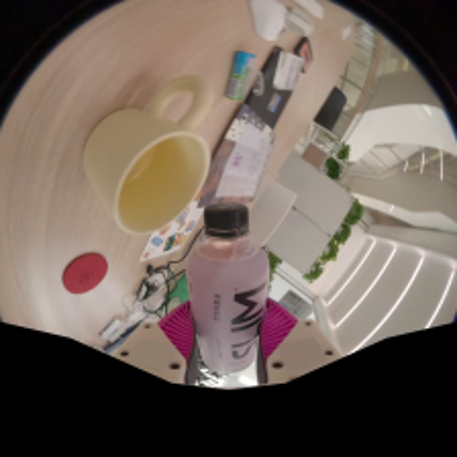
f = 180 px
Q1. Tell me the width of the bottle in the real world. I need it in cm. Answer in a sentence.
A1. Measured across, the bottle comes to 4.5 centimetres.

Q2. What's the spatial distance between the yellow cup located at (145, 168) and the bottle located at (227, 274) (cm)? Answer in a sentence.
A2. From the yellow cup located at (145, 168) to the bottle located at (227, 274) it is 15.4 centimetres.

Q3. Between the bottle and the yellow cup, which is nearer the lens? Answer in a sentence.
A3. In the depth comparison of the yellow cup and the bottle, the closer one is the bottle.

